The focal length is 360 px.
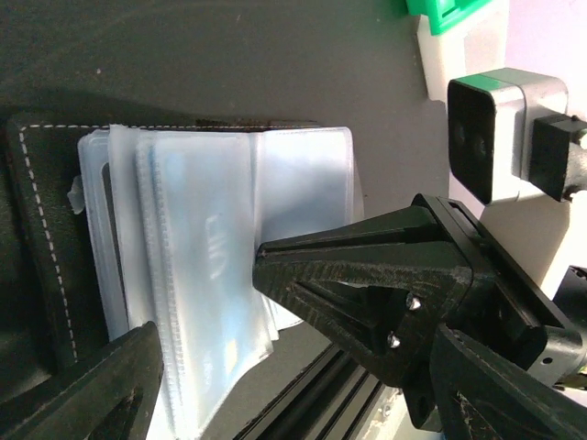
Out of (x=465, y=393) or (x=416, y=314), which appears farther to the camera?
(x=416, y=314)

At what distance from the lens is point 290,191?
0.544 ft

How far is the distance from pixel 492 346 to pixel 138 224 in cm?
12.4

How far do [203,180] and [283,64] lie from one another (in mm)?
93

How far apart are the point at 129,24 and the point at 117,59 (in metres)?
0.012

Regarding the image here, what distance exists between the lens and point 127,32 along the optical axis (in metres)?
0.106

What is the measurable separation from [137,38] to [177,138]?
3.7cm

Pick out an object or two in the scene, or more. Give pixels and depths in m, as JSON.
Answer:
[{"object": "dark stitched cover", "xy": [41, 238], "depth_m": 0.090}]

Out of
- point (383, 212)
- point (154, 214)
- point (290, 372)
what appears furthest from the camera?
point (383, 212)

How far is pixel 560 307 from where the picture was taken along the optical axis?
139 mm

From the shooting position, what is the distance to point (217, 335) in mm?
125

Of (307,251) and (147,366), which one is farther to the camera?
(307,251)

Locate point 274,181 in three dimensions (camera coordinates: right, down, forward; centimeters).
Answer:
(-0.9, -1.8, 15.9)

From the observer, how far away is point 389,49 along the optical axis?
1.025ft

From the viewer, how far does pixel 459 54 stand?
36.6 cm

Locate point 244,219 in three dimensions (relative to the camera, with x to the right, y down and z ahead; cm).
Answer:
(-1.9, -0.1, 13.9)

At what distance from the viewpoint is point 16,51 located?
0.084 metres

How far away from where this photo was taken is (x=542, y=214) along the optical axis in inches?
4.93
